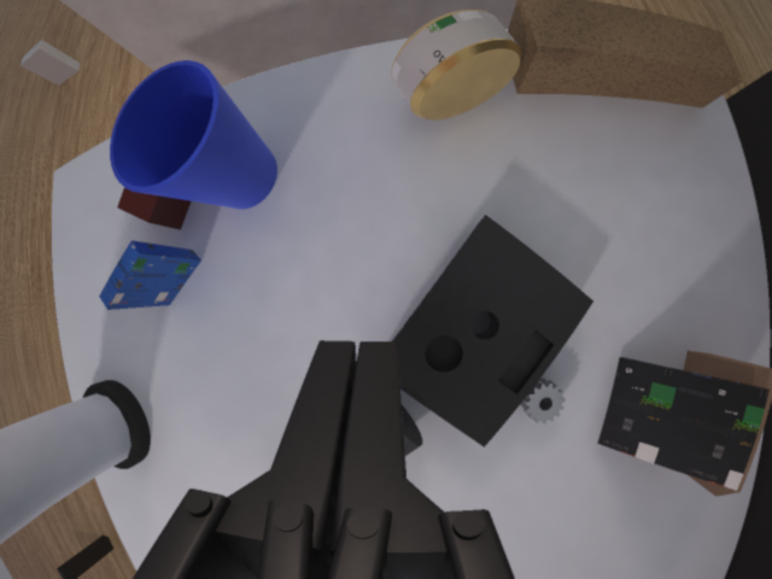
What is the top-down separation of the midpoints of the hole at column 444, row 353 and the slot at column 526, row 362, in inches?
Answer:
2.1in
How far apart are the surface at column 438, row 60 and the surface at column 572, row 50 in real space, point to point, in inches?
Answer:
3.8in
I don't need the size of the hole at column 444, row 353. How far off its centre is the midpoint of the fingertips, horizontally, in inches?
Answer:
1.4in
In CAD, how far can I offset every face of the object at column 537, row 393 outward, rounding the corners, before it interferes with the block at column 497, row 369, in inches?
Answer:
0.3in
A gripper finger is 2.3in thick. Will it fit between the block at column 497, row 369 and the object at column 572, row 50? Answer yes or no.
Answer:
Yes
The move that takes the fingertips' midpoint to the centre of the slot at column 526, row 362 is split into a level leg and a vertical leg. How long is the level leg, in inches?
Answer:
3.4in
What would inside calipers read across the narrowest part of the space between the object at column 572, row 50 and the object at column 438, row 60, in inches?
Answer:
0.3in
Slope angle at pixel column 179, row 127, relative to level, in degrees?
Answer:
84°
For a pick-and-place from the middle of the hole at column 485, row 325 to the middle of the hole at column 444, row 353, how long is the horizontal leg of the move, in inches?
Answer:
1.2in
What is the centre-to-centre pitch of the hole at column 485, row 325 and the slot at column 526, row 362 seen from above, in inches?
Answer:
1.4in
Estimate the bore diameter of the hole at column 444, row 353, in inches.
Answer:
0.9in
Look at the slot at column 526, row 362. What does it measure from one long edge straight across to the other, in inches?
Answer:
0.7in
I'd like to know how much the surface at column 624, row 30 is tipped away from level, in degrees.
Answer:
0°
